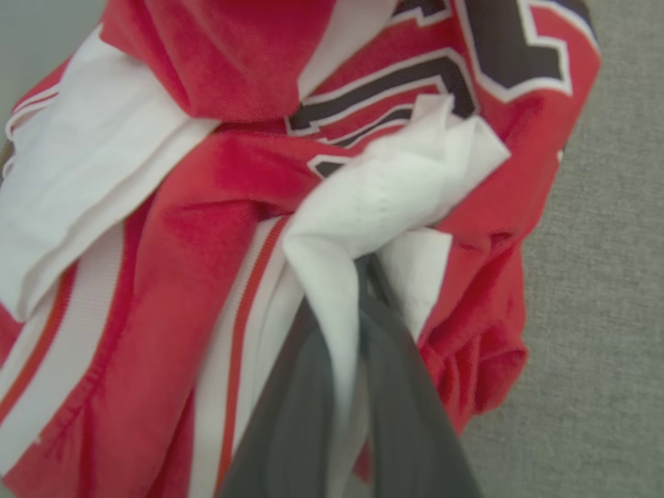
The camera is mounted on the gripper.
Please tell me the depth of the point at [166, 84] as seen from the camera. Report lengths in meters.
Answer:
Close to 0.084 m.
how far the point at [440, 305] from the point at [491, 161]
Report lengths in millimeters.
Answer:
It comes to 37 mm.
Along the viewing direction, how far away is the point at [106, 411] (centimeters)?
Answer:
That's 9.7 cm.
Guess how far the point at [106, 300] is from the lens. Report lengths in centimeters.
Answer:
Close to 9.8 cm.
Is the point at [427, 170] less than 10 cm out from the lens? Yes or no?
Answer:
Yes.
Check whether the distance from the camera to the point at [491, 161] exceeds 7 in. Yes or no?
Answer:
No.
